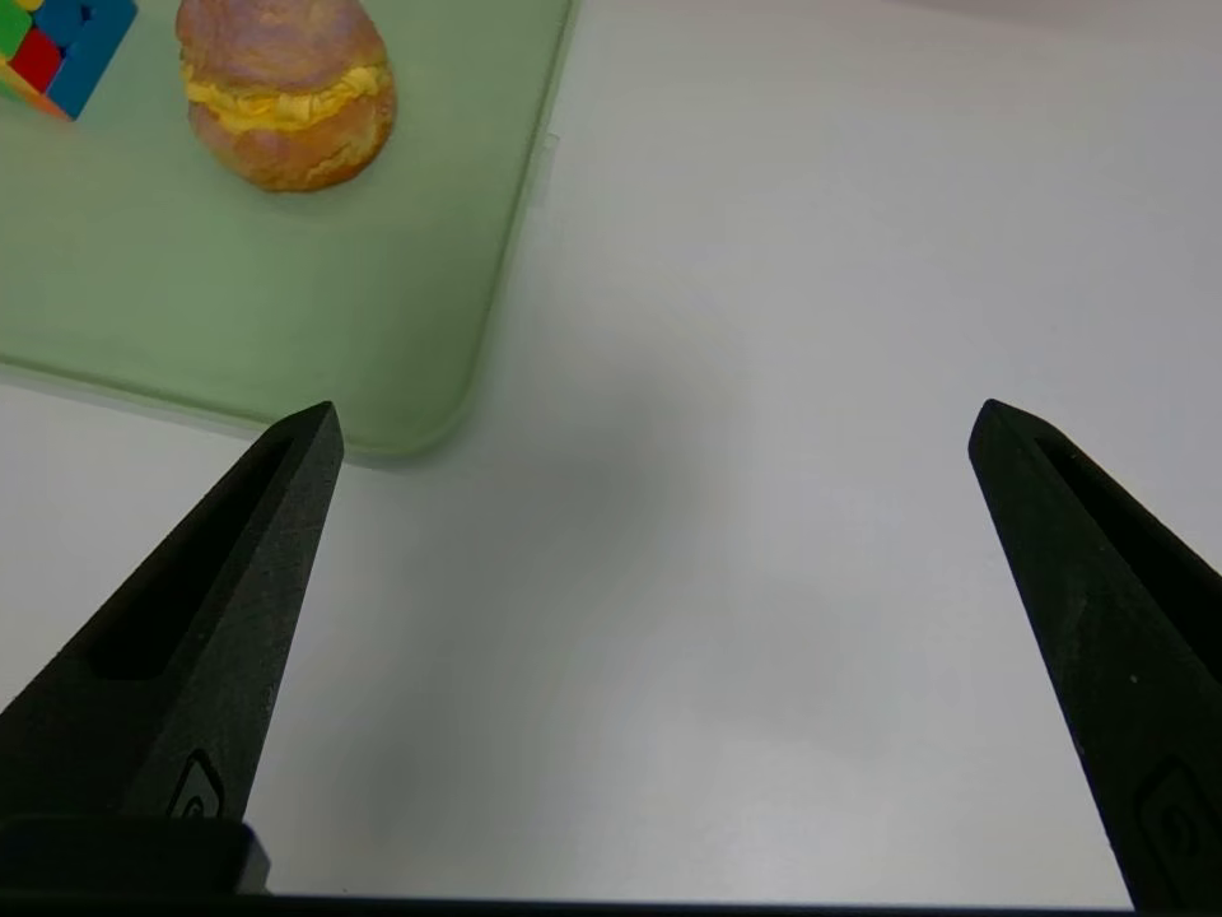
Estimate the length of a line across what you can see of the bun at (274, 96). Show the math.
Real size ≈ 7.0 cm
Edges: (187, 96), (395, 96)
Size in pixels = 395 − 187 = 208 px
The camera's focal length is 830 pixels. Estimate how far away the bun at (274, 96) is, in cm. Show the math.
Distance = focal length × real size ÷ size in pixels = 830 × 7.0 ÷ 208 = 27.9 cm
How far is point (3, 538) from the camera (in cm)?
29.9
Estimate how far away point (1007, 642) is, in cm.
28.3
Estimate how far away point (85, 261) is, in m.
0.313
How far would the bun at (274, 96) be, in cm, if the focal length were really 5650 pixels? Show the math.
Distance = focal length × real size ÷ size in pixels = 5650 × 7.0 ÷ 208 = 190.1 cm
